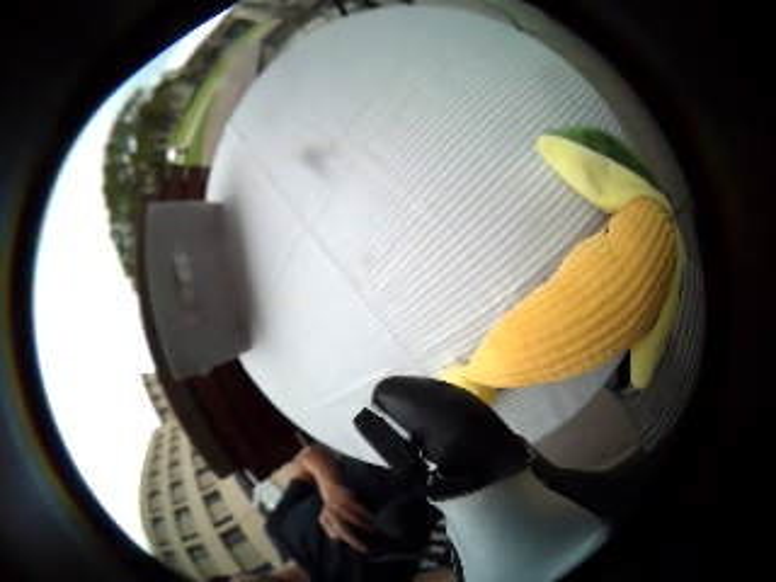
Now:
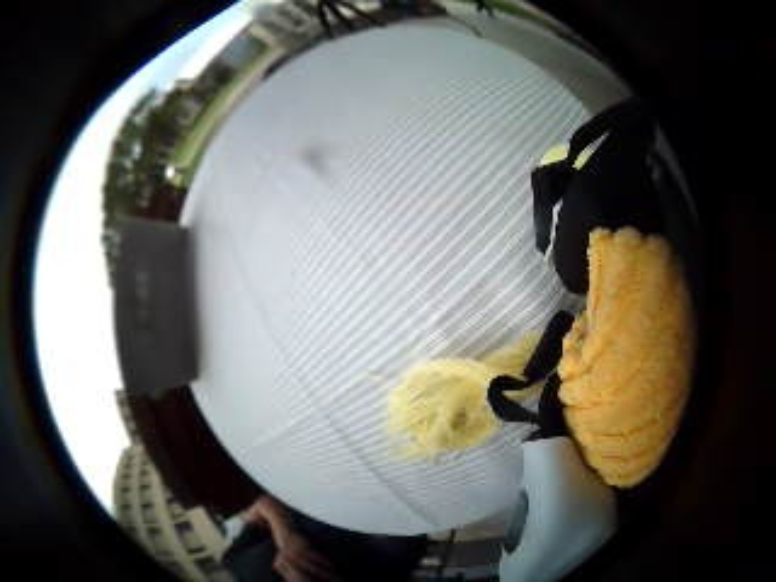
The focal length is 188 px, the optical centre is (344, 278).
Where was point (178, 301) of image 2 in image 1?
[224, 280]
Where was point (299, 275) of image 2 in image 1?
[392, 244]
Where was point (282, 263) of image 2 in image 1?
[369, 232]
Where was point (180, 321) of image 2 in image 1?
[230, 298]
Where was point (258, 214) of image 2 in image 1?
[326, 184]
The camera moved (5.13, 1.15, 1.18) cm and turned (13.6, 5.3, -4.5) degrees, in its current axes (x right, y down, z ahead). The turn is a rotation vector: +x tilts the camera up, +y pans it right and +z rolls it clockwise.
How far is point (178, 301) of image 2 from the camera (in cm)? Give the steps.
Same point in image 1: (224, 280)
Lens distortion: too large to triangulate
Depth by eye ≈ 26.5 cm
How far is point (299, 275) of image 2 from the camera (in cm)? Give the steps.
Same point in image 1: (392, 244)
Lens distortion: small
Corrected for the turn = (392, 244) rotated by (-13.6, -5.3, 4.5) degrees = (374, 292)
Disparity in x = 374 - 299 = 75 px
Pixels from centre = 374 - 344 = 30 px
Depth = (focal length × move right - pixels from centre × move ahead) / disparity = (188 × 5.13 - 30 × 1.18) / 75 = (964.44 - 35.4) / 75 = 929.04 / 75 = 12.4 cm
